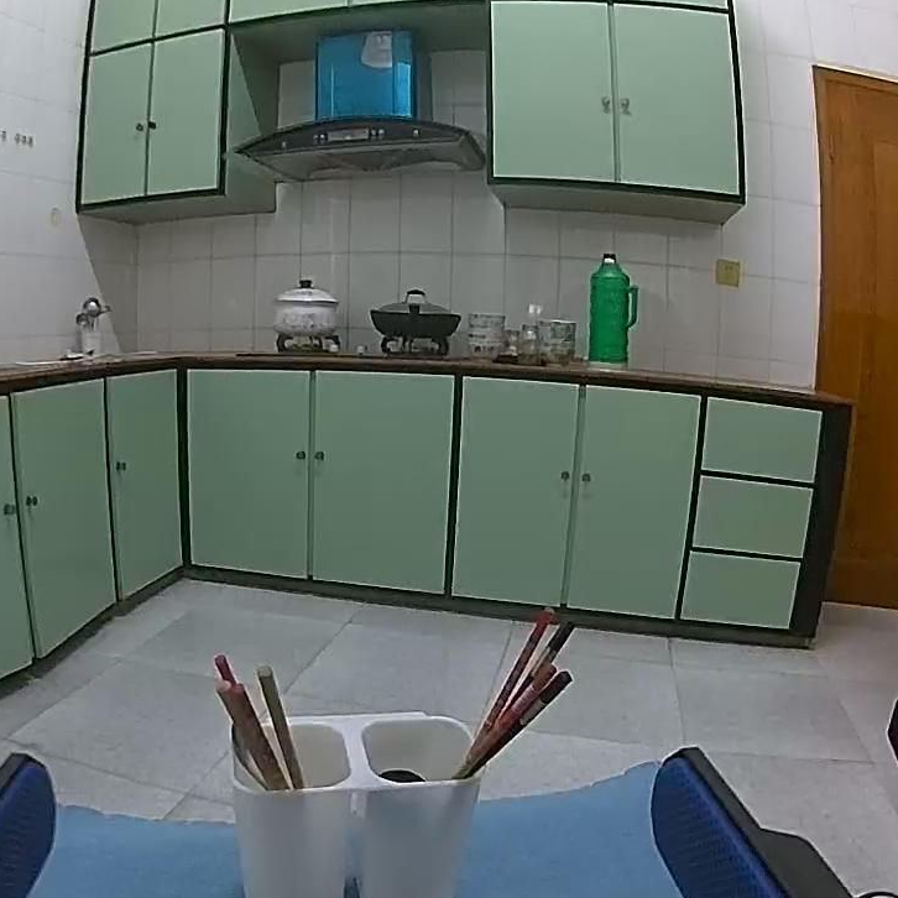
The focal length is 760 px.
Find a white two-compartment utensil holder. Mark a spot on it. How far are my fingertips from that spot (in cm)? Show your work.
Where the fingertips would meet: at (350, 740), depth ≈ 13.1 cm
White two-compartment utensil holder: at (397, 835), depth ≈ 42.7 cm
Ahead = object depth - fingertip depth = 42.7 - 13.1 = 29.6 cm
Right of the fingertips ≈ 2.8 cm
Down from the fingertips ≈ 13.9 cm
Total distance = √(ahead² + right² + down²) = √(29.6² + 2.8² + 13.9²) = 32.8 cm
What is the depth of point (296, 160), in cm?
232.5
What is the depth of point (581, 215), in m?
2.376
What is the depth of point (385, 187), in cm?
256.4
